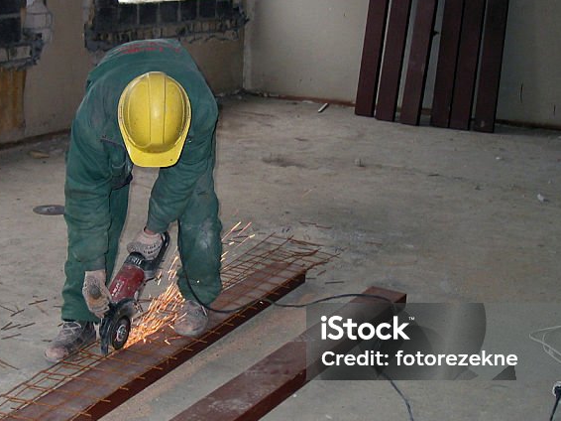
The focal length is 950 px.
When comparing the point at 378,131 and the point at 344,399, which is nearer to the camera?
the point at 344,399

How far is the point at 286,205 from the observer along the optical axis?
5617mm

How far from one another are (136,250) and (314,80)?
5.79 meters

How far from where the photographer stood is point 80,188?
3229 mm

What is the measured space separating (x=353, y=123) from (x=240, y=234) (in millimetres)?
3231

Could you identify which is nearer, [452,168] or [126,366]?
[126,366]

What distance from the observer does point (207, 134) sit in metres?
3.35

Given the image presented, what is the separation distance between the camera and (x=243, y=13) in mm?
9007

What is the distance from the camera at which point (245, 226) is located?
5.19m

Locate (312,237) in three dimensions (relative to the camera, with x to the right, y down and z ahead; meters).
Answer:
(0.17, 0.14, 5.05)

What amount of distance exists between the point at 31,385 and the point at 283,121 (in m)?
5.00

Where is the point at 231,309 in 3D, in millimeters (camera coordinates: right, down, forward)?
(-203, 408, 3942)

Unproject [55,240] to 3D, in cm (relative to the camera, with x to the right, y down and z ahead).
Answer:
(-115, 15, 479)

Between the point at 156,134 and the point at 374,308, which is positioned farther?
the point at 374,308

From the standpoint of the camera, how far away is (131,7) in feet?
24.5

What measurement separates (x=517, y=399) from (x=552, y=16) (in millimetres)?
5063

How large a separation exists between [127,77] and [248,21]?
19.8 ft

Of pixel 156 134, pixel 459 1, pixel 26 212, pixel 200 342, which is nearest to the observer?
pixel 156 134

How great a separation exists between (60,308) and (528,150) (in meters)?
4.42

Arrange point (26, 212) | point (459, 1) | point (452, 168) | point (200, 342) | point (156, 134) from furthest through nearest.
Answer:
point (459, 1), point (452, 168), point (26, 212), point (200, 342), point (156, 134)

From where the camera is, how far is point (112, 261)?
149 inches

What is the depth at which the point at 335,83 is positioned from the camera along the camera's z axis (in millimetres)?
8780

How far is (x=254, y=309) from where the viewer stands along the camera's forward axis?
4025 mm
